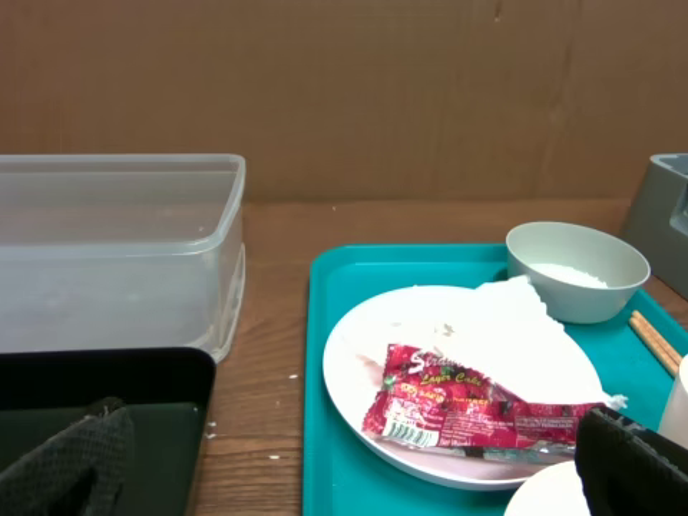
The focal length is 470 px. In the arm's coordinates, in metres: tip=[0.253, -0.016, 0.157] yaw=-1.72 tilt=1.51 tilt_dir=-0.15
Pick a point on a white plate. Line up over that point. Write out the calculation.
White plate: pixel (417, 303)
Spot straight below the gripper: below the image
Gap right in the image ≈ 0.057 m
Gap up in the image ≈ 0.251 m
Image right, in the arm's axes = (cos(yaw), sin(yaw)) = (cos(-1.72), sin(-1.72)) = (-0.149, -0.989)
Image up, in the arm's axes = (-sin(yaw), cos(yaw)) = (0.989, -0.149)
Move = gap right × image right + gap up × image up = 0.057 × (-0.149, -0.989) + 0.251 × (0.989, -0.149) = (0.240, -0.094) m
Target = tip + move = (0.253, -0.016) + (0.240, -0.094) = (0.493, -0.110) m
Length of the move = √(0.240² + (-0.094)²) = 0.258 m
Lined up already (within 0.02 m)? 0.258 ≥ 0.02, so no
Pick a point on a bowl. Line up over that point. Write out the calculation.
Bowl: pixel (586, 270)
Spot straight below the gripper: below the image
Gap right in the image ≈ 0.226 m
Gap up in the image ≈ 0.312 m
Image right, in the arm's axes = (cos(yaw), sin(yaw)) = (cos(-1.72), sin(-1.72)) = (-0.149, -0.989)
Image up, in the arm's axes = (-sin(yaw), cos(yaw)) = (0.989, -0.149)
Move = gap right × image right + gap up × image up = 0.226 × (-0.149, -0.989) + 0.312 × (0.989, -0.149) = (0.275, -0.270) m
Target = tip + move = (0.253, -0.016) + (0.275, -0.270) = (0.528, -0.286) m
Length of the move = √(0.275² + (-0.270)²) = 0.385 m
Lined up already (within 0.02 m)? 0.385 ≥ 0.02, so no
